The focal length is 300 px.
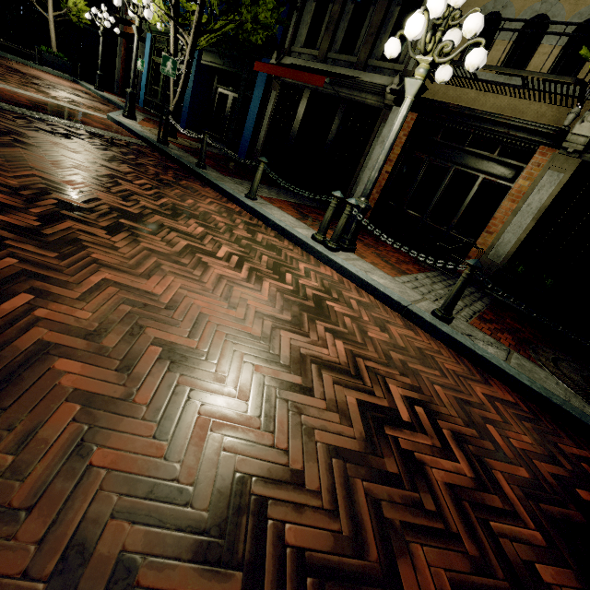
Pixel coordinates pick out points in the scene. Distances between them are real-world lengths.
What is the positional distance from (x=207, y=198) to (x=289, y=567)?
5.44 m

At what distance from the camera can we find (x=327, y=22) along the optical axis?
9.43m

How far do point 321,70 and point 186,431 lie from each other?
35.5 feet

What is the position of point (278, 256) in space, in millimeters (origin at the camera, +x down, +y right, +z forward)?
(-542, -229, 4180)

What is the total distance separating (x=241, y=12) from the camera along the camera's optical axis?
798cm

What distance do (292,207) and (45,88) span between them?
1081 cm

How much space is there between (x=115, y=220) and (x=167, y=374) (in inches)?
93.2

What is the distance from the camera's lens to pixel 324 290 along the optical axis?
146 inches

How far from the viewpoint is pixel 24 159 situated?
12.7 feet

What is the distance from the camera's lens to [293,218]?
19.6ft

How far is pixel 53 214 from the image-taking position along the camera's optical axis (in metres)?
2.92

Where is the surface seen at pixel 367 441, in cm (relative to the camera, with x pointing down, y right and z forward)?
(93, 46, 187)

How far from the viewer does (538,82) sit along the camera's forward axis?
567 centimetres

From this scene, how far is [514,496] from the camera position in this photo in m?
1.91

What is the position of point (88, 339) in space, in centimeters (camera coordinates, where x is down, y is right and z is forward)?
(27, -124, 177)

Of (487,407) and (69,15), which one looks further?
(69,15)

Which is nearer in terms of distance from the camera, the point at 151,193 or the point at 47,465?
the point at 47,465

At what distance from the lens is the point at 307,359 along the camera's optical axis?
238 cm

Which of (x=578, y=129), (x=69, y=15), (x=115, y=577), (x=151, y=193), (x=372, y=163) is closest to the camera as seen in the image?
(x=115, y=577)

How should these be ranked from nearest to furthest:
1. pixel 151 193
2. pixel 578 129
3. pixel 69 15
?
pixel 151 193
pixel 578 129
pixel 69 15

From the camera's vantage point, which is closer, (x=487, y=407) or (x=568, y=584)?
(x=568, y=584)

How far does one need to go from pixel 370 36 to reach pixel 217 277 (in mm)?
9472

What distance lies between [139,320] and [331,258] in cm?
305
